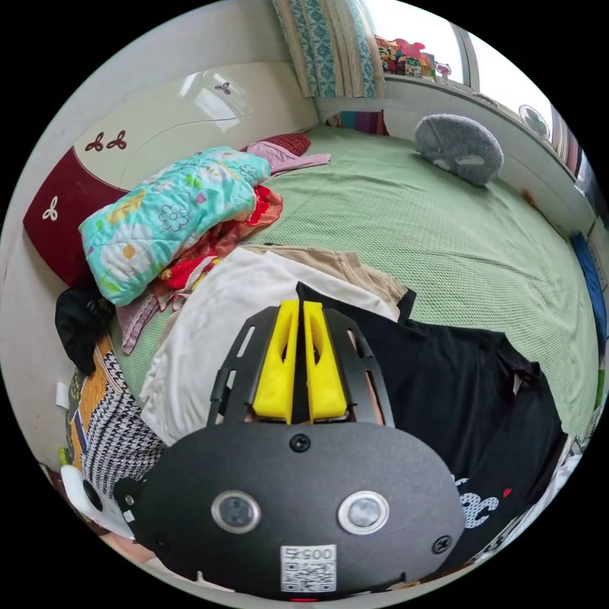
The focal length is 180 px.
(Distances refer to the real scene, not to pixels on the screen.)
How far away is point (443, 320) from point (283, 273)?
0.26 metres

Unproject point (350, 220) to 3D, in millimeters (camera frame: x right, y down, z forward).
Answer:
(102, -203, 376)

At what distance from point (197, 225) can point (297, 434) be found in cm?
40.8

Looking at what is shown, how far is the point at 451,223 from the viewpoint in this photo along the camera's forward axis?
0.33 meters

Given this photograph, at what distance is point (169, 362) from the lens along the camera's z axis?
0.17 meters

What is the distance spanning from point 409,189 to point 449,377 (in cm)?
51.1

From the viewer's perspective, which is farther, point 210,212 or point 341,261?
point 210,212

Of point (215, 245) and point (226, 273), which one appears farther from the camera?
point (215, 245)

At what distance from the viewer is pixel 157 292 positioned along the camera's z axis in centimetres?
32.7

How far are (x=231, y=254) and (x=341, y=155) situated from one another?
719mm

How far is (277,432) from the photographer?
47mm

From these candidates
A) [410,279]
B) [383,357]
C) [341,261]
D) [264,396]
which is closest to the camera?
[264,396]

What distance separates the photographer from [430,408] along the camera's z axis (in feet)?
0.60

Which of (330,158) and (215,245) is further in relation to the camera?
(330,158)

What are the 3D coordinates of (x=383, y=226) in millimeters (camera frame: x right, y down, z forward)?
(170, -181, 347)

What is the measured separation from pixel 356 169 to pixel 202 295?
0.64 metres

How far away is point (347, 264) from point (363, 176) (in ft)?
1.50

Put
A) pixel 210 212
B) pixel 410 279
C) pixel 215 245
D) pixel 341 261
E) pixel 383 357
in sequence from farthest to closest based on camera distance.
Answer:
1. pixel 215 245
2. pixel 210 212
3. pixel 410 279
4. pixel 341 261
5. pixel 383 357

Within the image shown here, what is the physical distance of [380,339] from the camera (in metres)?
0.18

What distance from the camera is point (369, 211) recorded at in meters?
0.38

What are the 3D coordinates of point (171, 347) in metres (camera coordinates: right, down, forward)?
(-0.157, 0.046, 0.168)

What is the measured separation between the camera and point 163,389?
0.527 ft

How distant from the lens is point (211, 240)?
374mm
